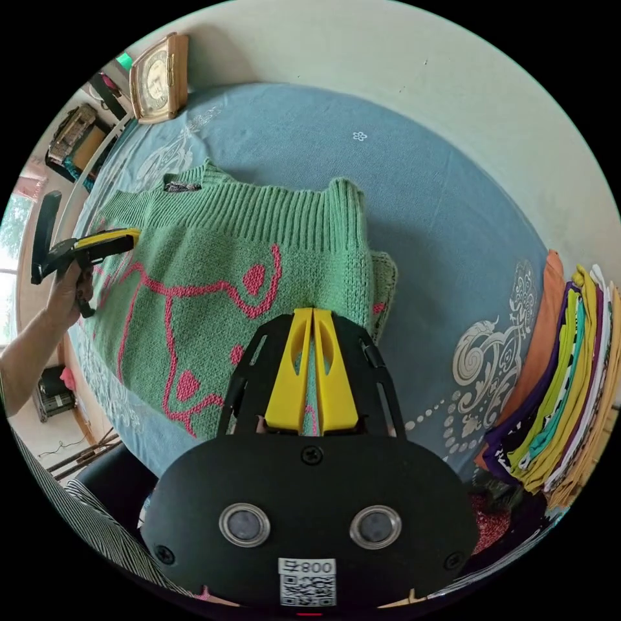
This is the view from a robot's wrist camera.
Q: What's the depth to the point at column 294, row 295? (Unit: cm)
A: 18.9
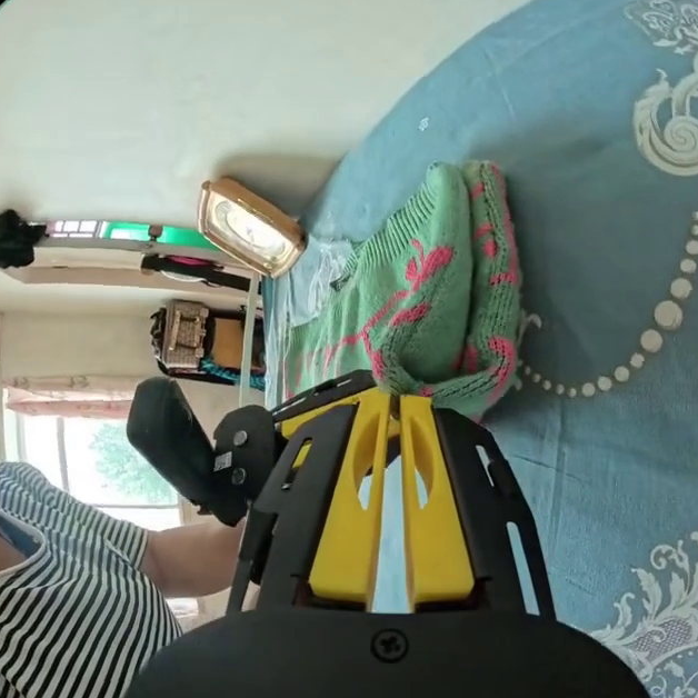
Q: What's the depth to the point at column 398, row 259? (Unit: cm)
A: 42.8
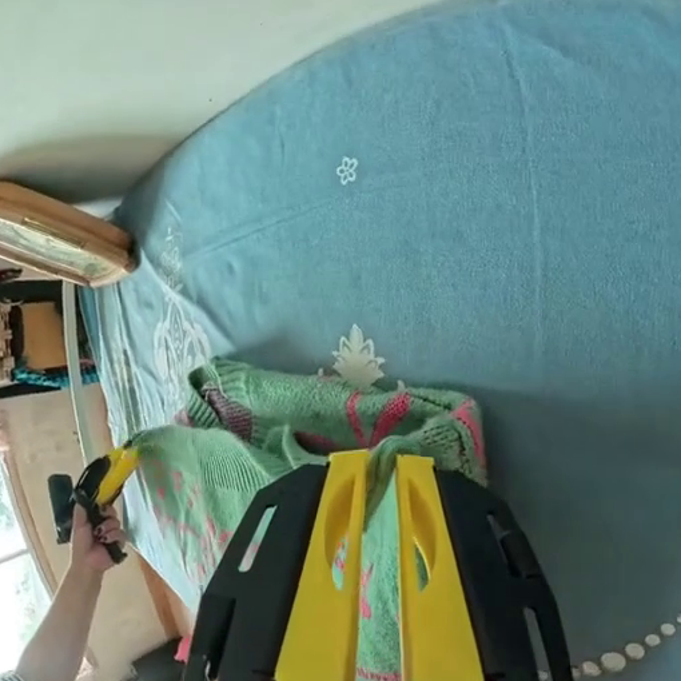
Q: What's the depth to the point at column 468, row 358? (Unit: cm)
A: 27.0
